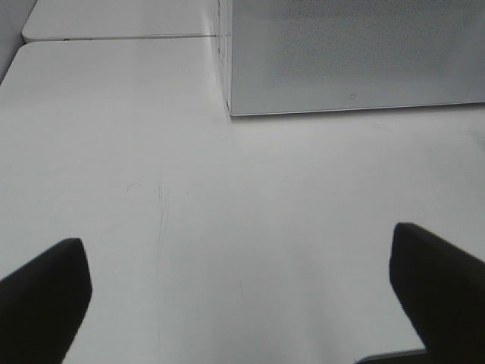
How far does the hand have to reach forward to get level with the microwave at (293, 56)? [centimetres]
39.1 centimetres.
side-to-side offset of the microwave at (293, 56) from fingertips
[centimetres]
Right: 7.2 centimetres.
